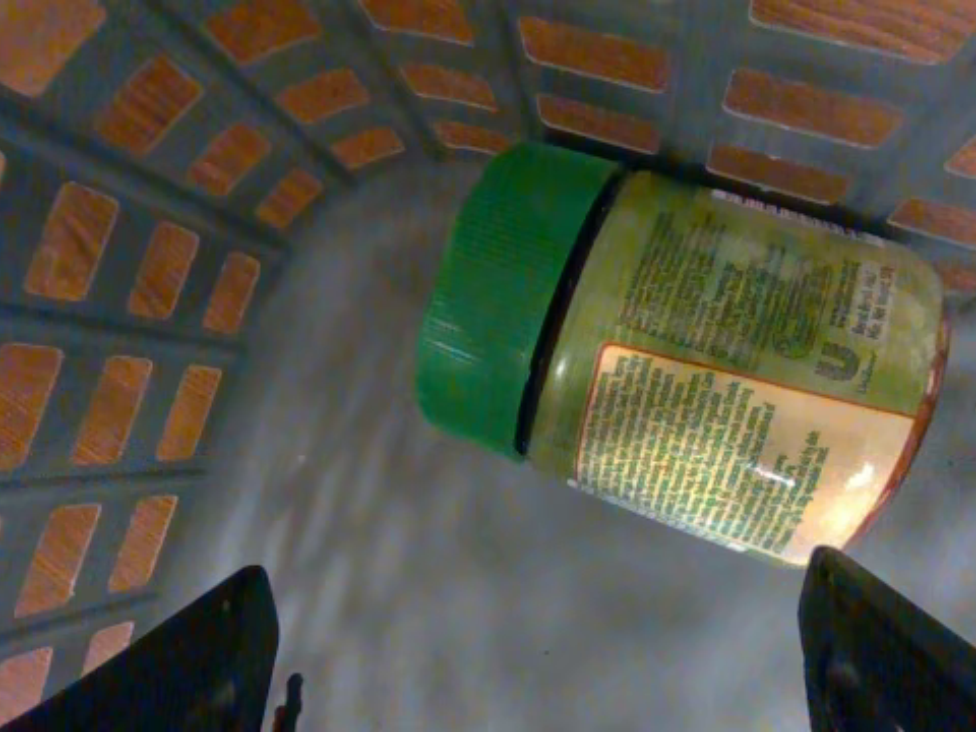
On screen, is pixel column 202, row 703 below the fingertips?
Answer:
yes
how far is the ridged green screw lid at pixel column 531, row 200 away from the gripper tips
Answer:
around 6.6 centimetres
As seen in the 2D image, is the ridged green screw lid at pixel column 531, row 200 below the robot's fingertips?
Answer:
no
